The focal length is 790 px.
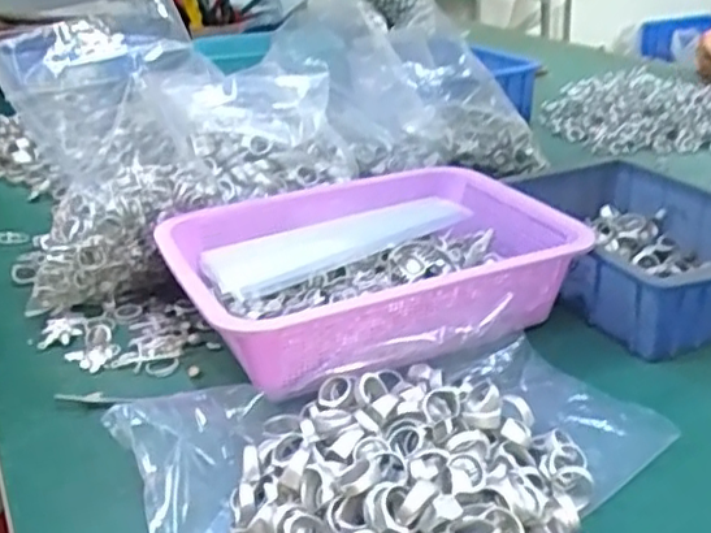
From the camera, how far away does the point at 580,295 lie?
64.3 centimetres

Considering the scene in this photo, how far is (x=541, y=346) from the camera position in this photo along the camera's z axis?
0.64m

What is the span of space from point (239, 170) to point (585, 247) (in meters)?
0.37

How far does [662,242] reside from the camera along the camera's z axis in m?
0.72

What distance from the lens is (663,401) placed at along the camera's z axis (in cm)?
53.9

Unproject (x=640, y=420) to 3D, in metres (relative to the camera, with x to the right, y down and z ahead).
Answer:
(0.181, 0.098, 0.500)

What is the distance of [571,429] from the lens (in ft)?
1.67

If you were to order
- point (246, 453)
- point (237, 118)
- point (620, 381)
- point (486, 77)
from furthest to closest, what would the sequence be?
point (486, 77), point (237, 118), point (620, 381), point (246, 453)

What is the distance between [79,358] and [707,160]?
0.77m

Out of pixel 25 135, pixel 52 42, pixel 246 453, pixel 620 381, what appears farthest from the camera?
pixel 25 135

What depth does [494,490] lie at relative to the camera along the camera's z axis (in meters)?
0.40

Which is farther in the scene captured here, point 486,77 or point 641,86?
point 641,86

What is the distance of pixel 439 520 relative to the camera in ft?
1.21

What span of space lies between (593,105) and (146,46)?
654 mm

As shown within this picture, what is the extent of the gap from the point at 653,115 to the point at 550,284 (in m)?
0.54

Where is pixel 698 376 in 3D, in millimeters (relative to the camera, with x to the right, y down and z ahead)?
(247, 79, 565)

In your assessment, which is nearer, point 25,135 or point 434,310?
point 434,310

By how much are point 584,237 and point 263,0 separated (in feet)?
3.95

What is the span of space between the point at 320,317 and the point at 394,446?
0.10 m

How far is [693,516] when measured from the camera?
437 millimetres

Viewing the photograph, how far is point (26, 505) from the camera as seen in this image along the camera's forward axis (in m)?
0.47

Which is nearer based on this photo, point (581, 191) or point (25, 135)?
point (581, 191)

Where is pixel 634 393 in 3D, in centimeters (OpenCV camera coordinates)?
(19.7, 8.9, 55.3)
